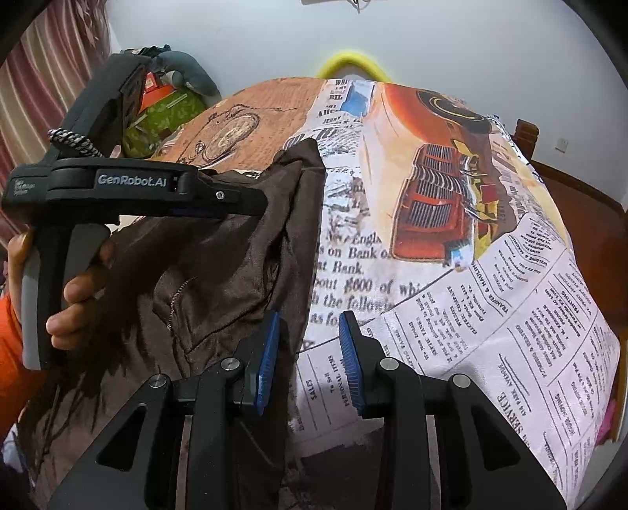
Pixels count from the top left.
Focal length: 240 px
the surface at column 233, row 100 vs the surface at column 429, row 284 nearer ... surface at column 429, row 284
measured depth of the surface at column 351, row 210 (centimeters) ... 16.7
camera-to-surface at column 335, row 372 distance (centimeters) ... 10.6
distance camera to the surface at column 238, row 215 (centimeters) ... 16.3
